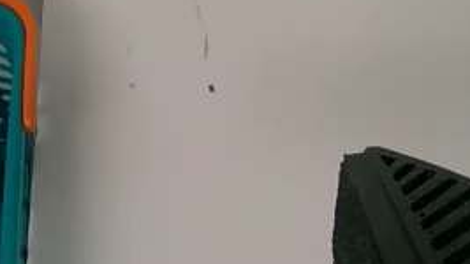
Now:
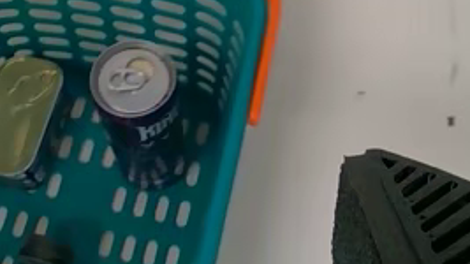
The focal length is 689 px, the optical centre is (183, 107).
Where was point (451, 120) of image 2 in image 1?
[211, 88]
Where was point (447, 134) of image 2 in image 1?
[216, 100]
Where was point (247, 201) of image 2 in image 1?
[54, 201]
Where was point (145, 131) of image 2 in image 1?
out of view
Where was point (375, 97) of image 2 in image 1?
[146, 86]
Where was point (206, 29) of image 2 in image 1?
out of view
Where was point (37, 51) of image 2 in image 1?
out of view
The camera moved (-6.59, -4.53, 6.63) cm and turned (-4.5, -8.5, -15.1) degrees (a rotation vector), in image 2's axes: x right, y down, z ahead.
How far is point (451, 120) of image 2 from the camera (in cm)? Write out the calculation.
Same point in image 1: (211, 88)
Lens distortion: small
Without the rotation = (211, 88) rotated by (4.5, 8.5, 15.1) degrees = (325, 55)
Shift in x = 325 - 451 = -126 px
Pixels from centre = 325 - 183 = 142 px
Depth = (focal length * move right - pixels from centre * move ahead) / shift = (689 * (-6.59) - 142 * 6.63) / (-126) = (-4540.51 - 941.46) / (-126) = -5481.97 / (-126) = 43.5 cm
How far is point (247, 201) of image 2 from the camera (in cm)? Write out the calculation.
Same point in image 1: (54, 201)
Lens distortion: small
Without the rotation = (54, 201) rotated by (4.5, 8.5, 15.1) degrees = (145, 123)
Shift in x = 145 - 247 = -102 px
Pixels from centre = 145 - 183 = -38 px
Depth = (focal length * move right - pixels from centre * move ahead) / shift = (689 * (-6.59) - (-38) * 6.63) / (-102) = (-4540.51 - (-251.94)) / (-102) = -4288.57 / (-102) = 42.0 cm
